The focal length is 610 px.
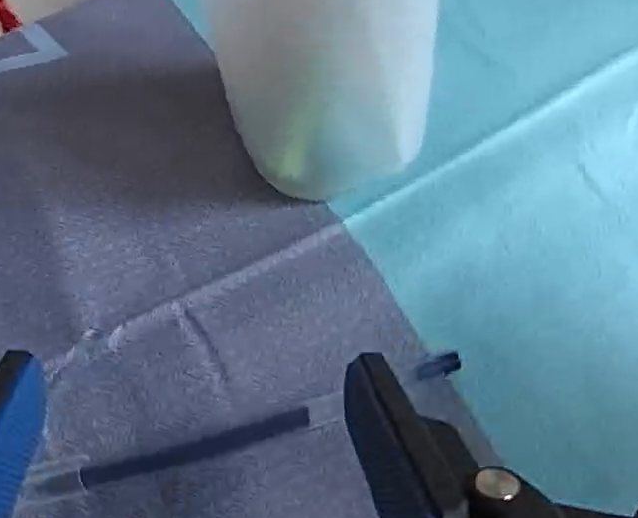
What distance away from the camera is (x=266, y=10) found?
140 mm

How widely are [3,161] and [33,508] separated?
0.467ft

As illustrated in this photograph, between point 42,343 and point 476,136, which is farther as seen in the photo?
point 476,136

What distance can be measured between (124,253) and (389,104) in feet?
0.327

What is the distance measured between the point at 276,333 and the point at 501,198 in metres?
0.089

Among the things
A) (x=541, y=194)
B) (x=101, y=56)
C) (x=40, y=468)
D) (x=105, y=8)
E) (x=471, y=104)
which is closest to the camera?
(x=40, y=468)

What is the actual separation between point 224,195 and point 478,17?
0.143 m

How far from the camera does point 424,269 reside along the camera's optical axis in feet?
0.621

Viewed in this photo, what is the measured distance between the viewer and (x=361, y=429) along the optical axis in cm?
11.0

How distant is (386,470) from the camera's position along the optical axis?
95mm

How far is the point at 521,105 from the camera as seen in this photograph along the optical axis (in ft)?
0.731

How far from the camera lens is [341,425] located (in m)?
0.166

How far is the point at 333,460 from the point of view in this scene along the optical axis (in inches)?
6.32

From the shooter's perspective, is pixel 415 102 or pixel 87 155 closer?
pixel 415 102

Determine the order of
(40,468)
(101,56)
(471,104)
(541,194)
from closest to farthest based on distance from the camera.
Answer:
(40,468) < (541,194) < (471,104) < (101,56)

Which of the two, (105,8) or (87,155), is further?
(105,8)

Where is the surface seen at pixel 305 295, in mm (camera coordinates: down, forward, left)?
(11, 186, 4)

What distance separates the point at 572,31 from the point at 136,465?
0.805 ft

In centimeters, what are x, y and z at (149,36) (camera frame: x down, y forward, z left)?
(-10.3, 25.9, 7.6)

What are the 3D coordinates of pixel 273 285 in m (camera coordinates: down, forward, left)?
(0.008, 0.188, 0.014)

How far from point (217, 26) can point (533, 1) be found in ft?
0.574

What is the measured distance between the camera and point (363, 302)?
0.185 metres

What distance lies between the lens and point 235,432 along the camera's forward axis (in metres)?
0.165
